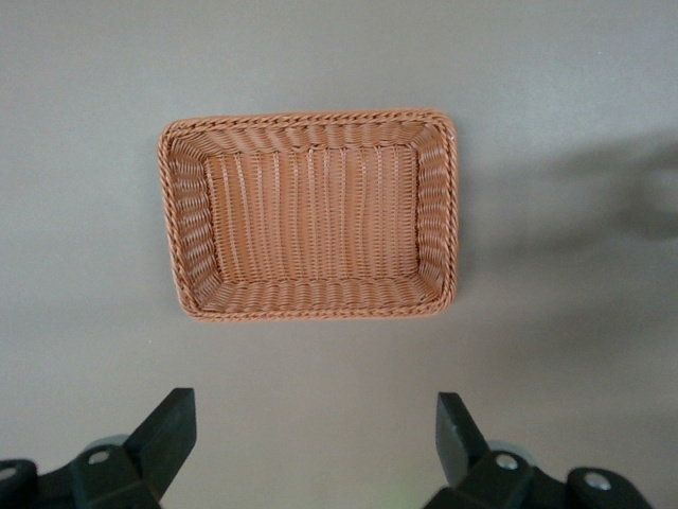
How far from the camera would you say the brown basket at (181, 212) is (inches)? About 19.7 in.
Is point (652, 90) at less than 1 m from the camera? yes
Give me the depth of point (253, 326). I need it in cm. It's about 58.1 cm away.
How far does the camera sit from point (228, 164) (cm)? About 53.0 cm from the camera.
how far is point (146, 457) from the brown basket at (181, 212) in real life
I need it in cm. That's roughly 42.6 cm.
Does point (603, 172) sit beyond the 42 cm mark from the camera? yes
